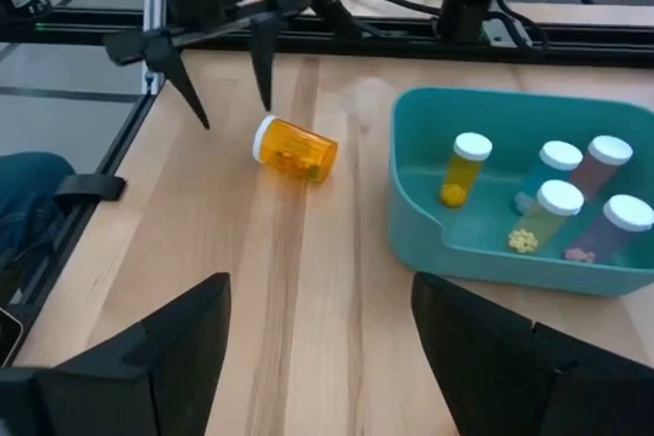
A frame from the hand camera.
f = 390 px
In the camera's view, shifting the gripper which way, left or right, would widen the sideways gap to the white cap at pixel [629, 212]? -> left
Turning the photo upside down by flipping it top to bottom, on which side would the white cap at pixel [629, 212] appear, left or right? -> right
